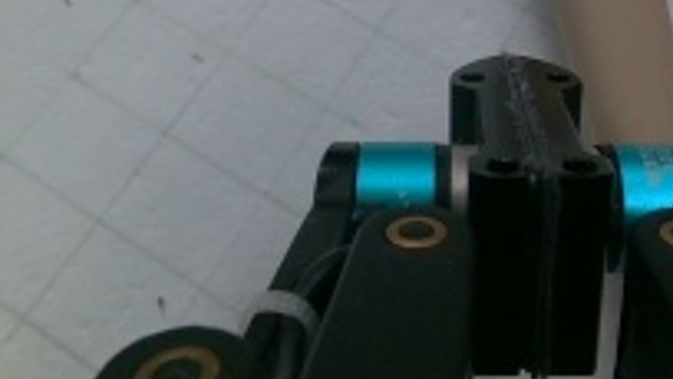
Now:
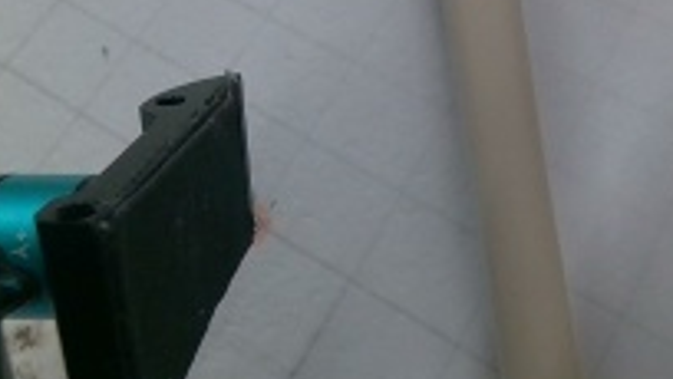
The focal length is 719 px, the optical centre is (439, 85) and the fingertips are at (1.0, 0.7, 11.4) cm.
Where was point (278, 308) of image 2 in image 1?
out of view
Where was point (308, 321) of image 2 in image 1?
out of view
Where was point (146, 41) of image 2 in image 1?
[217, 290]
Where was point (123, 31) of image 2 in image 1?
[185, 274]
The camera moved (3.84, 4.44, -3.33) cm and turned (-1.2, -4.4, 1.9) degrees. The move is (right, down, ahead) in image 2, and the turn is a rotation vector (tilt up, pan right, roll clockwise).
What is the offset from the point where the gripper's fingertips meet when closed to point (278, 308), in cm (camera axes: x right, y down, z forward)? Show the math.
In image 1: out of view, so can't triangulate
Depth by eye ≈ 13.8 cm
Right of the camera = (x - centre x) × depth / focal length = (278 - 439) × 13.8 / 719 = -3.1 cm
Down from the camera = (y - centre y) × depth / focal length = (308 - 85) × 13.8 / 719 = 4.3 cm
Offset = (right, down, depth) - fingertips = (-3.1, 4.3, 13.8) - (1.0, 0.7, 11.4) = (-4.1, 3.6, 2.4) cm
Between the fingers? no
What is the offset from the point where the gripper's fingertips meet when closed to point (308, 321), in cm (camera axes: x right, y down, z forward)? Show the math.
In image 1: out of view, so can't triangulate
Depth by eye ≈ 13.7 cm
Right of the camera = (x - centre x) × depth / focal length = (308 - 439) × 13.7 / 719 = -2.5 cm
Down from the camera = (y - centre y) × depth / focal length = (321 - 85) × 13.7 / 719 = 4.5 cm
Offset = (right, down, depth) - fingertips = (-2.5, 4.5, 13.7) - (1.0, 0.7, 11.4) = (-3.5, 3.8, 2.3) cm
Between the fingers? no
